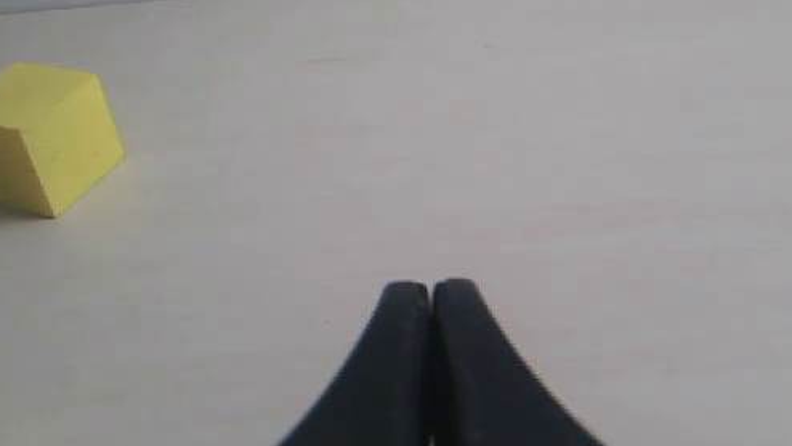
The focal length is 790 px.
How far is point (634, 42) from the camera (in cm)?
56.9
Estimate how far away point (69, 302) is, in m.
0.39
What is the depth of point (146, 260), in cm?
40.9
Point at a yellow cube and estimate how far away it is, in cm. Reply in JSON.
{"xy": [32, 135], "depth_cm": 41.7}
